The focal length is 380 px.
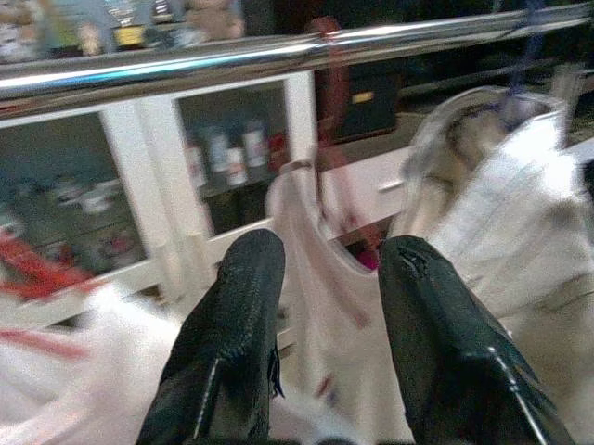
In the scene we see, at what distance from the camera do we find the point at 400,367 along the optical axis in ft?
0.265

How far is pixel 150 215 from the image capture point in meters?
0.807

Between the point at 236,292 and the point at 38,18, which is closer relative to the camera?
the point at 236,292

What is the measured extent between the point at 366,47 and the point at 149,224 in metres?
0.668

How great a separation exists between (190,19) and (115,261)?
63.0 cm

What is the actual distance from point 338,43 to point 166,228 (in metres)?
0.669

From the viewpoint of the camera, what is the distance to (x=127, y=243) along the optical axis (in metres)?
0.875

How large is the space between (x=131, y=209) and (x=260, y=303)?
86.7 centimetres

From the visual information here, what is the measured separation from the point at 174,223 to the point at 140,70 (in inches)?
25.74

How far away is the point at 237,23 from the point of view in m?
0.991

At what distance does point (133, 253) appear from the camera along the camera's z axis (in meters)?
0.876

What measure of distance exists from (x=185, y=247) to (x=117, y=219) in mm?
167

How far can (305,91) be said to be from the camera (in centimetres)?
87.4

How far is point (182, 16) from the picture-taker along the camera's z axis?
0.943 m

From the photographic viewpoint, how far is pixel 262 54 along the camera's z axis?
0.240 meters

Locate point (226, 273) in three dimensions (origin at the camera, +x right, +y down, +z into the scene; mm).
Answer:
(-15, 11, 76)

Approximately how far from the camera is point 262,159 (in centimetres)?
92.8

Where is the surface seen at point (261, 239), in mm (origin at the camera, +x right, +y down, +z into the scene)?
(-9, 4, 89)

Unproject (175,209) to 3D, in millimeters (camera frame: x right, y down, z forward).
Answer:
(-271, -23, 818)

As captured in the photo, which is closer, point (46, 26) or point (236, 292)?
point (236, 292)
